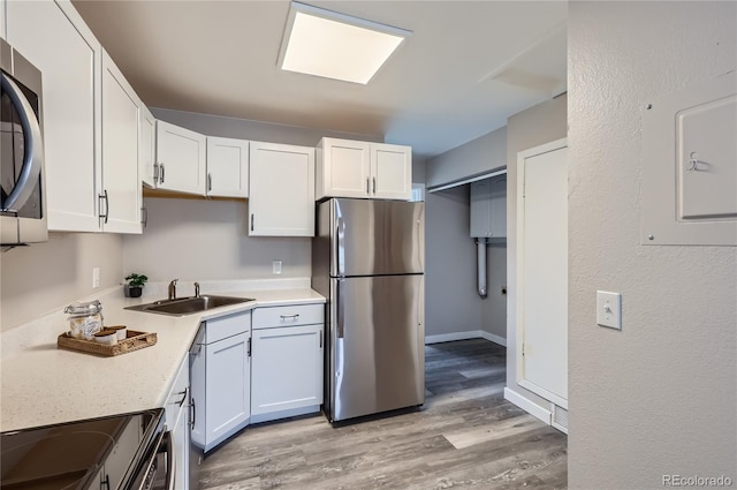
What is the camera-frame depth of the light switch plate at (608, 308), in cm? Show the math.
Edges: (608, 291), (608, 328)
Physical size across the view: about 11.8 cm
Apparent size = 328 - 291 = 37 px
Focal length: about 340 px
Distance = focal length * physical size / apparent size = 340 * 11.8 / 37 = 108.4 cm
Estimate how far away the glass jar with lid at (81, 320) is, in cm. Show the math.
Edges: (88, 300), (88, 340)
Physical size across the view: about 15.8 cm
Apparent size = 340 - 300 = 40 px
Distance = focal length * physical size / apparent size = 340 * 15.8 / 40 = 134.3 cm
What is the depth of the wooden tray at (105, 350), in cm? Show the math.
Edges: (56, 346), (157, 341)
Physical size across the view: about 39.4 cm
Apparent size = sqrt((157 - 56)^2 + (346 - 341)^2) = 101 px
Distance = focal length * physical size / apparent size = 340 * 39.4 / 101 = 132.6 cm
